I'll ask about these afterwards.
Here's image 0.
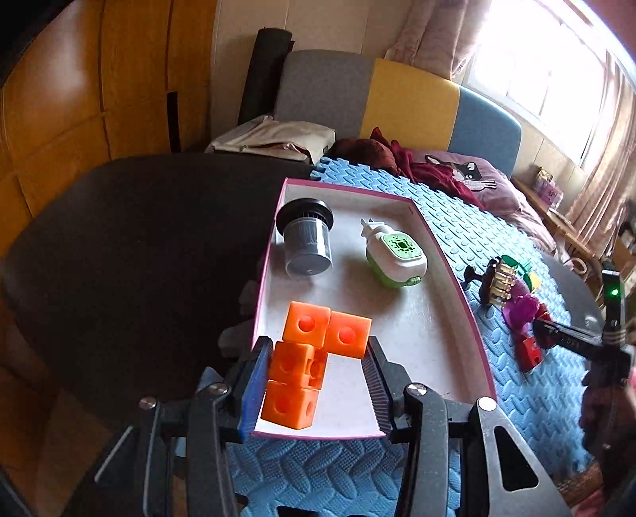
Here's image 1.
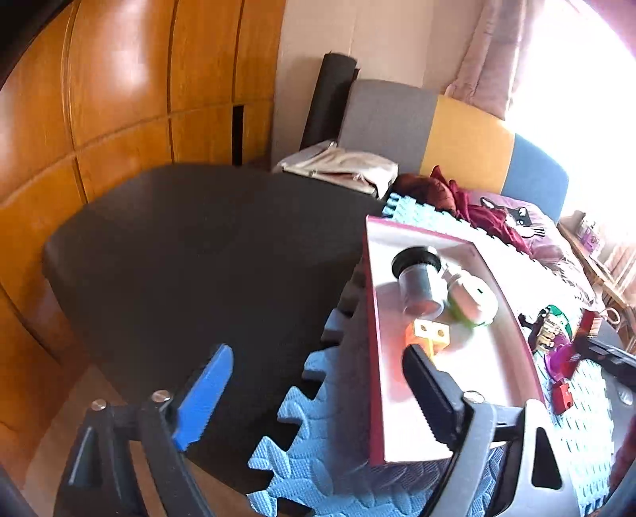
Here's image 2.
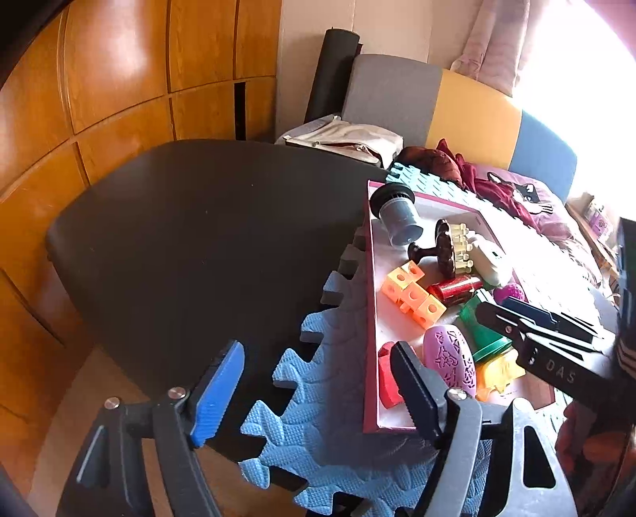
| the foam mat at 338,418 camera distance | 0.150 m |
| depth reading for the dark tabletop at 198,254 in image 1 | 0.306 m |
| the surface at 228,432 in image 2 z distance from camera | 0.139 m |
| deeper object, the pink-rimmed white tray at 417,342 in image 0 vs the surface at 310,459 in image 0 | the pink-rimmed white tray at 417,342 in image 0 |
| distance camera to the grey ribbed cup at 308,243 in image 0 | 0.211 m |
